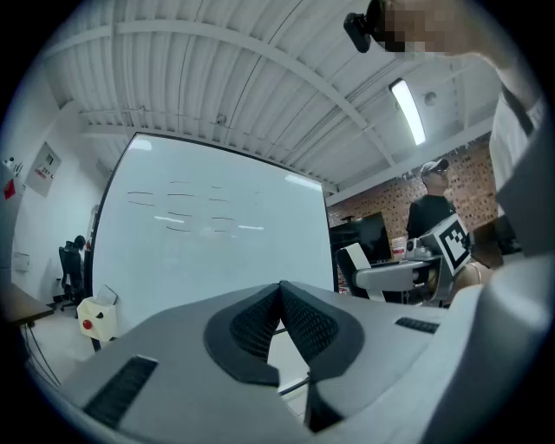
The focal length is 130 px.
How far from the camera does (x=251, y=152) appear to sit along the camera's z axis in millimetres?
1960

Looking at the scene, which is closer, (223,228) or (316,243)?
(223,228)

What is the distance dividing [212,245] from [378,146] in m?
2.402

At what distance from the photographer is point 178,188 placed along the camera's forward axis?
446 millimetres

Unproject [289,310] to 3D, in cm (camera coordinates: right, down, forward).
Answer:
(0.9, 7.0, 9.1)

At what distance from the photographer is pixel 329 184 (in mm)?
2941

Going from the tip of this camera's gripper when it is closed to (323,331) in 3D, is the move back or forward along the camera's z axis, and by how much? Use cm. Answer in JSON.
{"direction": "back", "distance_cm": 5.1}

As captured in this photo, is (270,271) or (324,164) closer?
(270,271)

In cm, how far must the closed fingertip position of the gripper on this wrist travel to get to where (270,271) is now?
48.4

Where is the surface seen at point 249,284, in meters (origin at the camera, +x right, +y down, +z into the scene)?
(-0.117, 0.255, 0.500)

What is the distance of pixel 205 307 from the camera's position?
0.209 feet

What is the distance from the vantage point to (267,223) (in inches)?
24.34

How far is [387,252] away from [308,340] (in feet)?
6.855

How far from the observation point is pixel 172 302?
340 millimetres

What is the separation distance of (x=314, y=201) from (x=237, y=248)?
1.867 ft

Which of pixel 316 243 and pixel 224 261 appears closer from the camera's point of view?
pixel 224 261

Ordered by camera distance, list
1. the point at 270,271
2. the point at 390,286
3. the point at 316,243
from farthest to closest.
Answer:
the point at 316,243 → the point at 270,271 → the point at 390,286

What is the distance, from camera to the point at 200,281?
1.355 feet

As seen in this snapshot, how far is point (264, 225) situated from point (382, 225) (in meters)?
1.832

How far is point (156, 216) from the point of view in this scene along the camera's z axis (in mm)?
383

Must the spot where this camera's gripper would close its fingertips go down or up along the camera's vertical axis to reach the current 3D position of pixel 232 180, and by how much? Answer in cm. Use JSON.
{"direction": "up", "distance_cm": 24.6}

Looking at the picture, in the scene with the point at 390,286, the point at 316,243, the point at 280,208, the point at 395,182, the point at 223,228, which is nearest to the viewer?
the point at 390,286

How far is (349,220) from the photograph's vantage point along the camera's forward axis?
2.308 metres

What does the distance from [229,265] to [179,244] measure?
0.206 m

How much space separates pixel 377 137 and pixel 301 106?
1.152m

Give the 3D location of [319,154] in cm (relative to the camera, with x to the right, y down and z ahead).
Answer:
(71.0, -114.6, 203.6)

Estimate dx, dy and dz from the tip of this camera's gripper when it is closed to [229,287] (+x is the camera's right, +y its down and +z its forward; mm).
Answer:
(-196, 201, 348)
